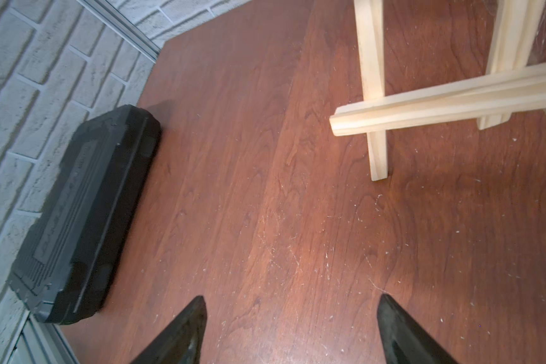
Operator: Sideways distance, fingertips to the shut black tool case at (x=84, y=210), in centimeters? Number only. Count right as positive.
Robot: -35.7
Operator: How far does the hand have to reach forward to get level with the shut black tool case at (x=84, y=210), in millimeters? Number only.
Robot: 240
